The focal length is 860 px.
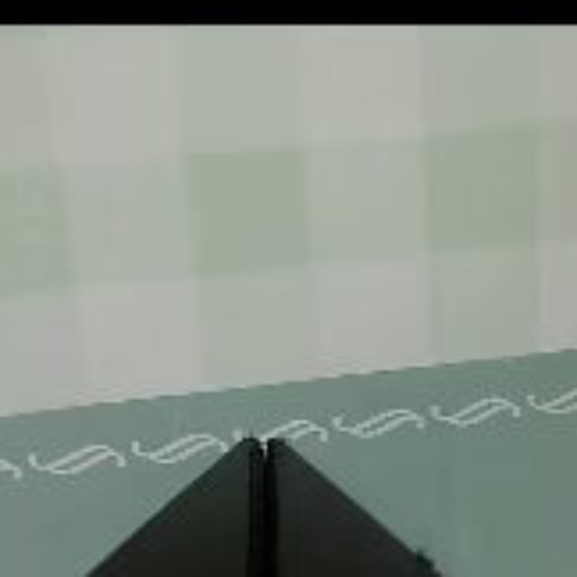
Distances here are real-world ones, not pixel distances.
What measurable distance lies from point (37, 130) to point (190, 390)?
0.099 meters

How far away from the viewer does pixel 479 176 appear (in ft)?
0.970

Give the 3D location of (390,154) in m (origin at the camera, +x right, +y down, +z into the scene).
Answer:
(0.034, -0.045, 0.291)

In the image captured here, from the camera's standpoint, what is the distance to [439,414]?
30.5 centimetres

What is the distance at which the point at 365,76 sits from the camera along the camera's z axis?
28.6cm

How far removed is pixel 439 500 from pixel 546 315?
0.253ft

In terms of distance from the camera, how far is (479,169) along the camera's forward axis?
295 millimetres

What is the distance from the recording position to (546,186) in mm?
299

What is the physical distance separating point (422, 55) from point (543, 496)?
164mm

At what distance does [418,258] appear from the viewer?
29.7 centimetres

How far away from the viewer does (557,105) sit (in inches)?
11.64

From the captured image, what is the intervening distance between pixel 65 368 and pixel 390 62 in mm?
148

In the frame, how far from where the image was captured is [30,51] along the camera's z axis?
0.888 feet

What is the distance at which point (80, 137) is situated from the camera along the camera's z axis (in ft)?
0.907

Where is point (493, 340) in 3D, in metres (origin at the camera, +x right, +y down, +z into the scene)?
(0.073, 0.018, 0.304)

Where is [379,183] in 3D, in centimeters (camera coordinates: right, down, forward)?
(3.1, -3.5, 29.1)

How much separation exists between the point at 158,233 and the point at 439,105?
0.103m

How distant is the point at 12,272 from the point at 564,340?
7.60 inches
